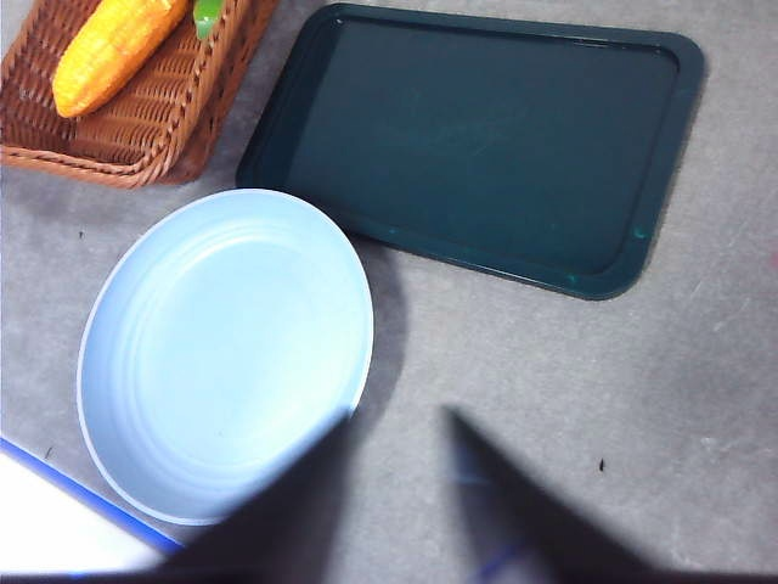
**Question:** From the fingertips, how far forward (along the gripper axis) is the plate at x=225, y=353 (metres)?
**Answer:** about 0.203 metres

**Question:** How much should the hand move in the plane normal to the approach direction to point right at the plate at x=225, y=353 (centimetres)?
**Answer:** 10.9 centimetres to the left; 9.0 centimetres down

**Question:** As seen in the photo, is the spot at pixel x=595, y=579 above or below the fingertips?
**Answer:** below

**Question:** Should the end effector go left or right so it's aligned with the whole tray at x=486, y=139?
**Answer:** right

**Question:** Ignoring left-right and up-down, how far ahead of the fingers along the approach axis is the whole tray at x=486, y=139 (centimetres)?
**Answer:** about 23.4 centimetres

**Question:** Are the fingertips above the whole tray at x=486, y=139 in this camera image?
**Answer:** no

